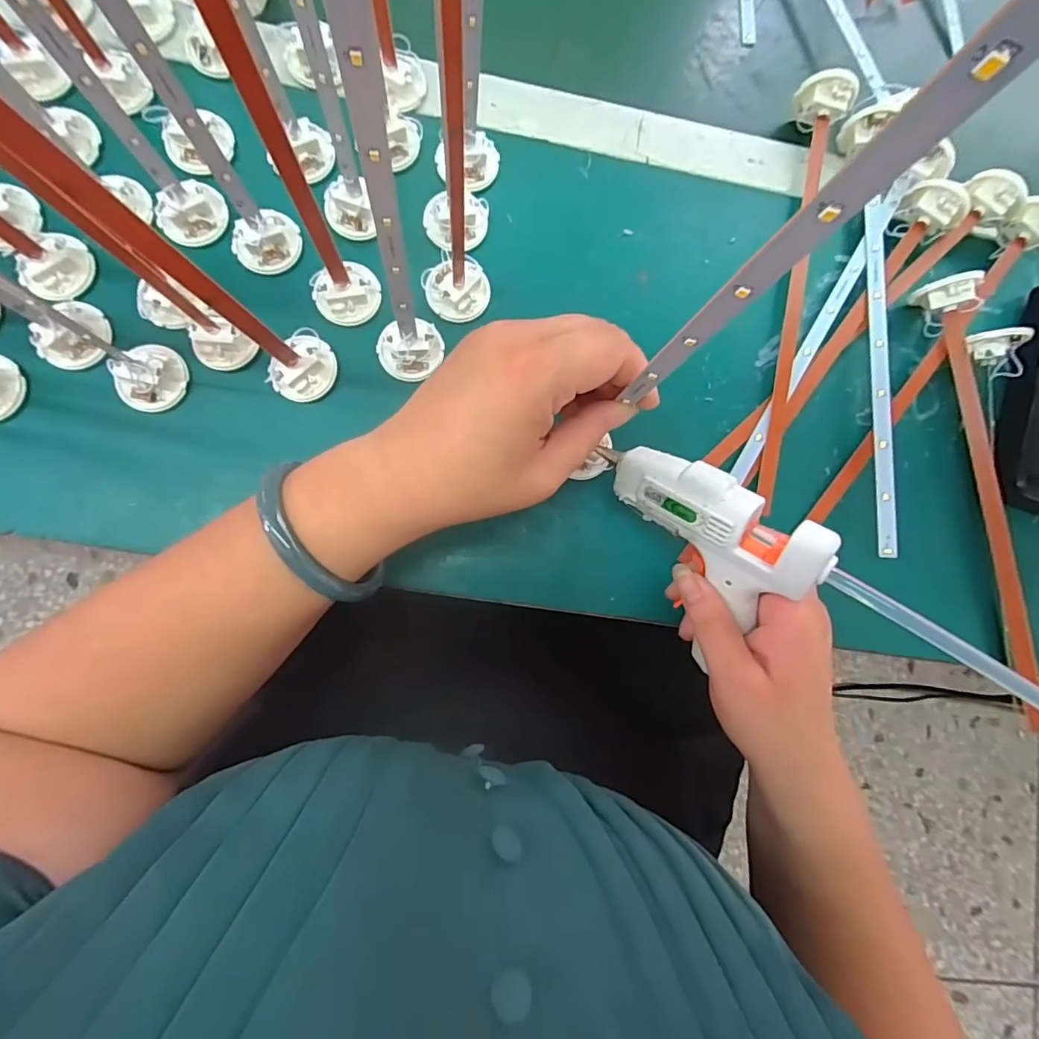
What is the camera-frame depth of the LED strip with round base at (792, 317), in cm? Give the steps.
Edges: (849, 70), (761, 493)
Actual span parallel to the image plane ≈ 27.8 cm
Apparent span = sqrt((849 - 761)^2 + (493 - 70)^2) = 432 px
Focal length ≈ 530 px
Depth = focal length * actual span / apparent span = 530 * 27.8 / 432 = 34.1 cm
